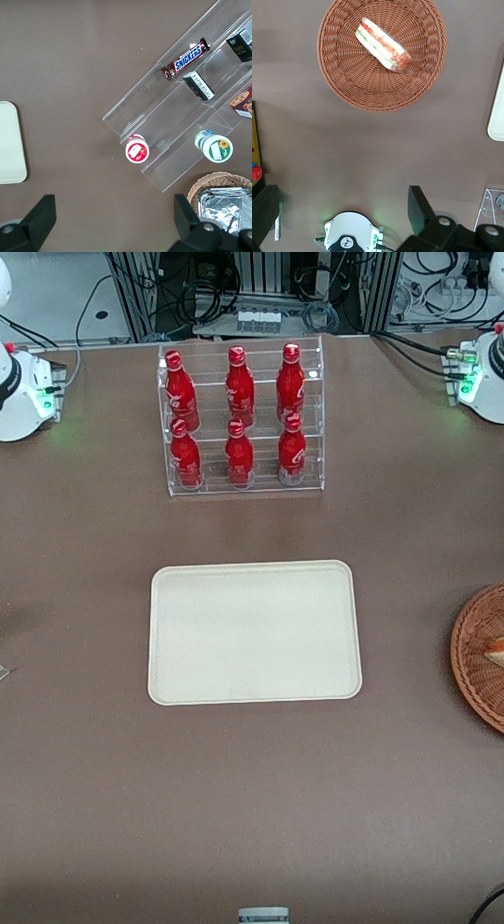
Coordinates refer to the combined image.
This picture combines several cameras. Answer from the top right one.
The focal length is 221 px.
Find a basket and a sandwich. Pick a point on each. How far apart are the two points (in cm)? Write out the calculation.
Basket: at (343, 76), depth: about 57.1 cm
Sandwich: at (382, 44), depth: about 45.3 cm
Difference across the image: about 10.1 cm
Depth difference = 57.1 - 45.3 = 11.8 cm
Distance = sqrt(difference across the image^2 + depth difference^2) = sqrt(10.1^2 + 11.8^2) = 15.5 cm
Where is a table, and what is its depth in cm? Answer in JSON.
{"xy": [349, 144], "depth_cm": 65.5}
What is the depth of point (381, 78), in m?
0.566
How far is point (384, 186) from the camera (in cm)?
69.1
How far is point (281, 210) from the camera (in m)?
0.775
